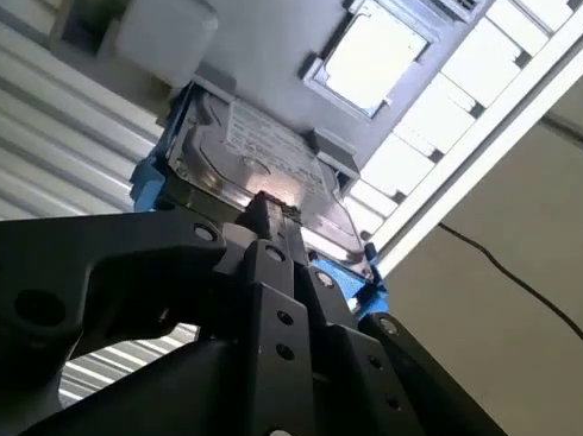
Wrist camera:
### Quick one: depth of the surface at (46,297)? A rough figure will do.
3 inches.

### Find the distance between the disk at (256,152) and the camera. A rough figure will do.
9 inches.

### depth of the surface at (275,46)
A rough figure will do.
12 inches.

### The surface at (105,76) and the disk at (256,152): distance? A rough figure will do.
5 inches.

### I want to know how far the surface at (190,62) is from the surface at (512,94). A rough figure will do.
10 inches.

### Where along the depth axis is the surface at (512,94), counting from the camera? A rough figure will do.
13 inches.

